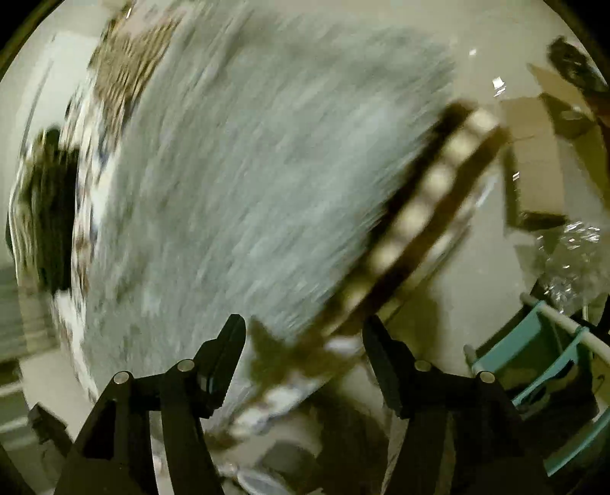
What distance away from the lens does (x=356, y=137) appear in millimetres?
116

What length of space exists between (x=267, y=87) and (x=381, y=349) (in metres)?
0.167

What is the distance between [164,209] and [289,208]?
0.122 meters

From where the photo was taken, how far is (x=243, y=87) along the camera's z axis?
0.131 m

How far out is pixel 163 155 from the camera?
0.169 m

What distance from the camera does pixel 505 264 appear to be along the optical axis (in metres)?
0.116

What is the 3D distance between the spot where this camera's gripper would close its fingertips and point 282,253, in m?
0.045

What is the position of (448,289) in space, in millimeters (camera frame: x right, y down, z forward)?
(98, 22, 137)

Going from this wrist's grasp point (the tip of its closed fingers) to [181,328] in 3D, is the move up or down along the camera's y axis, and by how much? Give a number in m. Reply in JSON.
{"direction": "down", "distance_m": 0.032}

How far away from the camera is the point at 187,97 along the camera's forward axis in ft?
0.493

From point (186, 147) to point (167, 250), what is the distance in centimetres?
9.2

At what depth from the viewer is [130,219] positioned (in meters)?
0.200

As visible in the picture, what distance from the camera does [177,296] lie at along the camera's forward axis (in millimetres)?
191

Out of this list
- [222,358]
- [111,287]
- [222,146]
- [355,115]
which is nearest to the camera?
[222,358]

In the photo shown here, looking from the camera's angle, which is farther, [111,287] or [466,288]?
[111,287]

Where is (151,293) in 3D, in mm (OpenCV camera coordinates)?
(-159, 36, 206)

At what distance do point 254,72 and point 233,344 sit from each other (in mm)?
173

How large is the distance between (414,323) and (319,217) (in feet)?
0.326

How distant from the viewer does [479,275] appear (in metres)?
0.126

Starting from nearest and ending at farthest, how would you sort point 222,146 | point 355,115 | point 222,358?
point 222,358
point 355,115
point 222,146

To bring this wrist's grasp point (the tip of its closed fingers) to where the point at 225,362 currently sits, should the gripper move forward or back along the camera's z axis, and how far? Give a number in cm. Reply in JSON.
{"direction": "back", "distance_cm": 4.3}

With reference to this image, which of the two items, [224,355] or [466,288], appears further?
[466,288]

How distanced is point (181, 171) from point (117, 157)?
142 mm

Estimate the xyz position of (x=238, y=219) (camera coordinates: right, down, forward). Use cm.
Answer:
(-4.4, -2.6, 15.3)

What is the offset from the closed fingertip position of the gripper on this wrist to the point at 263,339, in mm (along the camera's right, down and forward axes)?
(-31, 24, 38)

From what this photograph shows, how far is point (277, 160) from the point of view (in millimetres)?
135
